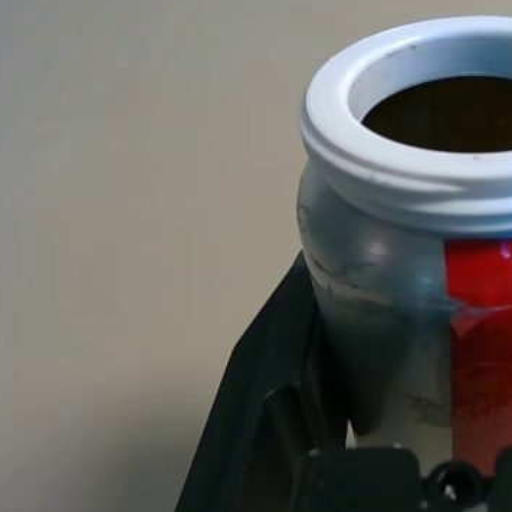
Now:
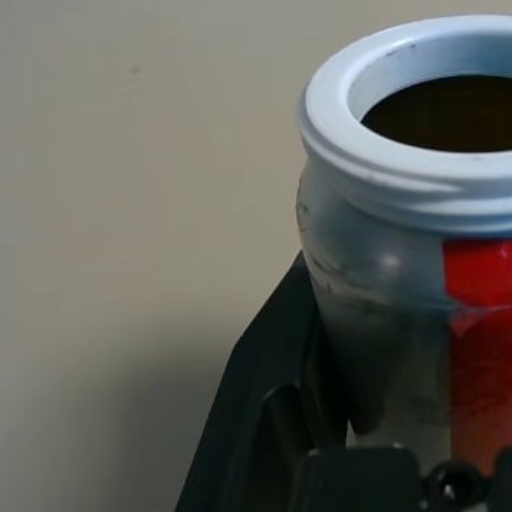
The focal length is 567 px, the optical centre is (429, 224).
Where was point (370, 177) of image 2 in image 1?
moved
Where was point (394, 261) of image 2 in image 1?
moved
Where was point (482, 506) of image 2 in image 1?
on the gripper
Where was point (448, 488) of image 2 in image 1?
on the gripper
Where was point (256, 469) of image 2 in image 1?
on the gripper
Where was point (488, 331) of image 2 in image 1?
on the gripper
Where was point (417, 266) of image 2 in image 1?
moved
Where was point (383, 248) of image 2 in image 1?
moved
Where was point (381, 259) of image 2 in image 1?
moved
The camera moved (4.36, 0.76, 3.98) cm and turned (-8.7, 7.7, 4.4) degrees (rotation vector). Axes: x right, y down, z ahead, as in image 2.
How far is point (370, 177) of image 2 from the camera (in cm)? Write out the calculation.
Match in image 1: it moved, so can't triangulate
Depth by eye ≈ 6.8 cm
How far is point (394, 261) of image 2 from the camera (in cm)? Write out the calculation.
Match in image 1: it moved, so can't triangulate
Depth by eye ≈ 7.1 cm
